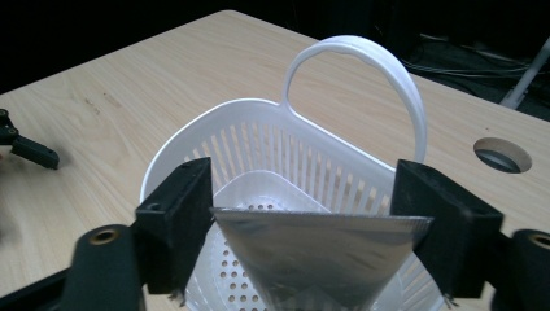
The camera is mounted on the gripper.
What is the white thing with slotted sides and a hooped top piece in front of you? A plastic basket
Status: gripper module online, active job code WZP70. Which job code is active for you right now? The active job code is WZP70.
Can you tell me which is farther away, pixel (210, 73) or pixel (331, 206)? My answer is pixel (210, 73).
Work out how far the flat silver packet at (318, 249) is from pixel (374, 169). Around 90 millimetres, point to point.
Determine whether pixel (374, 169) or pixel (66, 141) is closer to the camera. Pixel (374, 169) is nearer the lens.
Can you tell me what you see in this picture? My black gripper is holding a flat, shiny silver item over a white plastic basket on a light wooden table.
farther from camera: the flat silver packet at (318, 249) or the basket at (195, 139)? That would be the basket.
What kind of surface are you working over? It is a table with a light wood-grain top.
